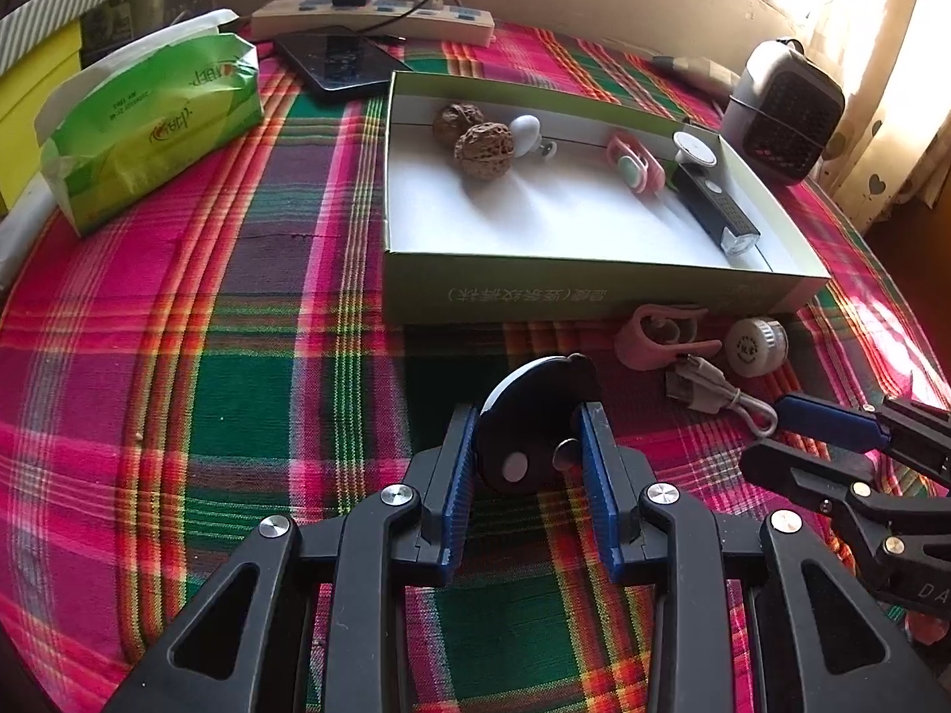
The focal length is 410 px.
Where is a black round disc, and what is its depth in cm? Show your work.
Pixel: (538, 432)
Edges: (511, 494), (556, 354)
Size in the image = √((556 - 511)² + (494 - 354)²) = 147 px
Real size ≈ 4.1 cm
Depth = focal length × real size / size in the image = 410 × 4.1 / 147 = 11.4 cm
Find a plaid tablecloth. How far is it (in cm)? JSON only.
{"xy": [227, 358], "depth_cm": 11.3}
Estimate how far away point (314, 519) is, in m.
0.095
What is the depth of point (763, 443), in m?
0.124
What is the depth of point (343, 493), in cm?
10.2
